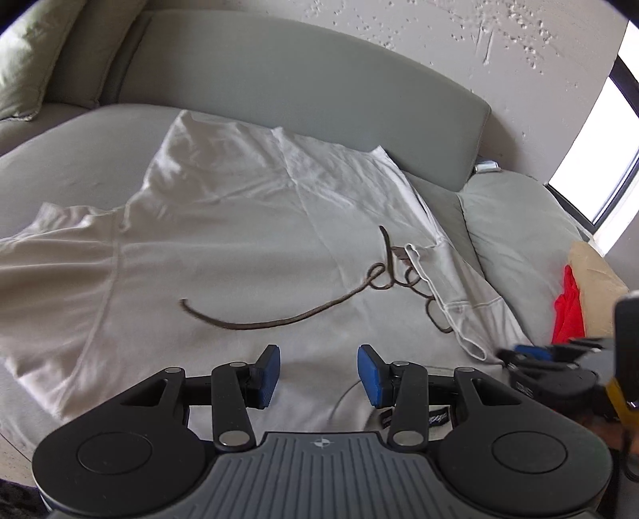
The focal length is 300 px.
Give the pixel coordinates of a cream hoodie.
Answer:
(248, 240)

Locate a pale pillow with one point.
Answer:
[28,60]

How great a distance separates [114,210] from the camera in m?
0.207

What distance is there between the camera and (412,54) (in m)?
0.526

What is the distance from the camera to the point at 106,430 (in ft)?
0.167

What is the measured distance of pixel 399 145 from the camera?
0.545 metres

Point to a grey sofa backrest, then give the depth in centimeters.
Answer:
[304, 88], 50.9 centimeters

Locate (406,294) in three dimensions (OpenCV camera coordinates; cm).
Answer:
(7.4, 1.2, 25.9)

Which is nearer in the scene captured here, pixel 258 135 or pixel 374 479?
pixel 374 479

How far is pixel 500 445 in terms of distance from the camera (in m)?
0.051

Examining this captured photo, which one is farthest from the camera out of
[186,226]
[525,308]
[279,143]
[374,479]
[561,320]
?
[279,143]

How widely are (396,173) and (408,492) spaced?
0.506m

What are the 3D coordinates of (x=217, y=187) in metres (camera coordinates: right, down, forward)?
(-0.117, -0.103, 0.305)

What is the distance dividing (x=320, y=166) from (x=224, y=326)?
0.321 meters

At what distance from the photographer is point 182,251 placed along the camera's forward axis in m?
0.203

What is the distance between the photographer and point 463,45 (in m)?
0.481

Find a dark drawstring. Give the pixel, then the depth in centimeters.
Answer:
(280,321), 19.6 centimeters

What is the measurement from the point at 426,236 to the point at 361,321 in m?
0.196

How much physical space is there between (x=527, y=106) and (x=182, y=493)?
0.898 metres

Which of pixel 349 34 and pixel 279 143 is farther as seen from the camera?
pixel 349 34

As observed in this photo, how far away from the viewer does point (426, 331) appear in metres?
0.230
